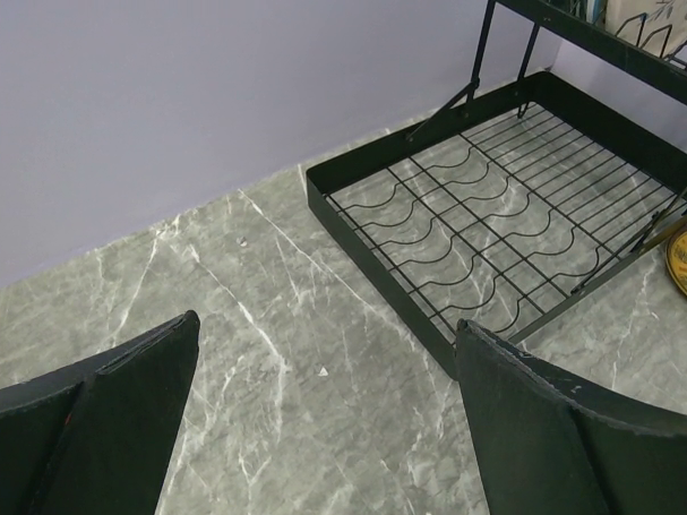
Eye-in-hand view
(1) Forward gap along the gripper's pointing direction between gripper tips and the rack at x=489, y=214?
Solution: approximately 32.4 cm
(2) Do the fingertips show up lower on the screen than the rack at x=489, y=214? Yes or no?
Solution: yes
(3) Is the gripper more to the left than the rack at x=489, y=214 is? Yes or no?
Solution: yes
